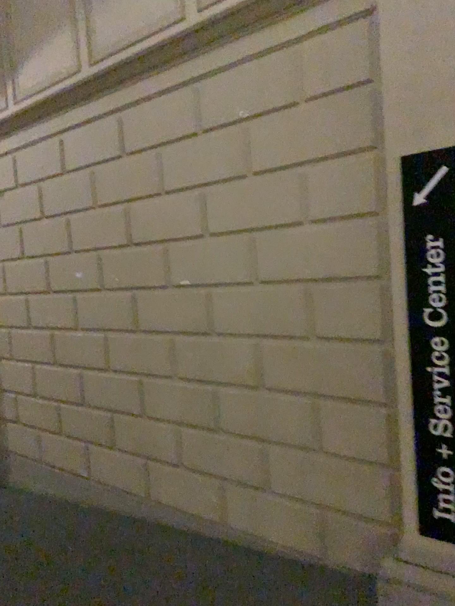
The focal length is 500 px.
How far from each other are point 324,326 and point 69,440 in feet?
8.11

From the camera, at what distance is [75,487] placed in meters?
3.89

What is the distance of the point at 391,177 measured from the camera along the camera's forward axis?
6.98 ft

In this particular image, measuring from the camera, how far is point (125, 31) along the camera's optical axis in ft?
10.3

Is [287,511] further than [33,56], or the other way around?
[33,56]

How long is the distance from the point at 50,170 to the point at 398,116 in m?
2.71

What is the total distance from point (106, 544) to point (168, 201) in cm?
214

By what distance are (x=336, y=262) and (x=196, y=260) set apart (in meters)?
0.88

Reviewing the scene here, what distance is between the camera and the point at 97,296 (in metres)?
3.52

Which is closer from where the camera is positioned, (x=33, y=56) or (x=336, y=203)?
(x=336, y=203)

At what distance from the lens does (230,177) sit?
106 inches

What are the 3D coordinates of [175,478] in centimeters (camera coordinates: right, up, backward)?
(-32, -114, -316)

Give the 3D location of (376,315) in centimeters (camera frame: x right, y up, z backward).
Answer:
(67, -8, -223)

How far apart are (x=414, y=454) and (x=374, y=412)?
30 centimetres

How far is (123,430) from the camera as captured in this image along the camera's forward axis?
3.46 metres

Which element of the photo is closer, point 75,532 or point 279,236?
point 279,236

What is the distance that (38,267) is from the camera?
3.99 meters

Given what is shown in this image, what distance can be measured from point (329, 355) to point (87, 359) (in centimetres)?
196

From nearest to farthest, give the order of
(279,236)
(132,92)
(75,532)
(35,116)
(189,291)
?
(279,236) < (189,291) < (132,92) < (75,532) < (35,116)

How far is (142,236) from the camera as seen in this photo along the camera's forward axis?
3172 millimetres

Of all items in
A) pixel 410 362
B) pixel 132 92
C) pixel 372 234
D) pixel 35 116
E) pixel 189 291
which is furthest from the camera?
pixel 35 116

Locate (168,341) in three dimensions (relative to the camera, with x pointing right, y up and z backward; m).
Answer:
(-0.36, -0.27, -3.09)

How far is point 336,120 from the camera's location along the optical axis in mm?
2279
